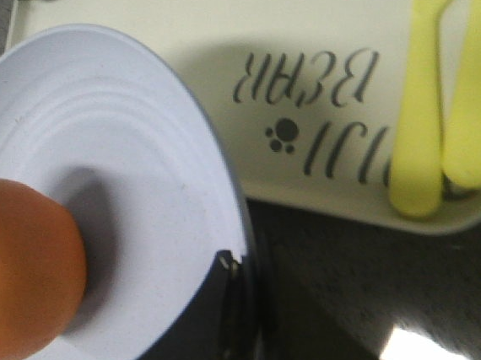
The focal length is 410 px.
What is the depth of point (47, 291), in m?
0.147
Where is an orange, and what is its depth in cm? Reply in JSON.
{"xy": [29, 254], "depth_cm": 14.5}
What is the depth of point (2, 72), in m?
0.178
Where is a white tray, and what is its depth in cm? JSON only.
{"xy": [209, 24], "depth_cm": 27.2}
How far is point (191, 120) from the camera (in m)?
0.132
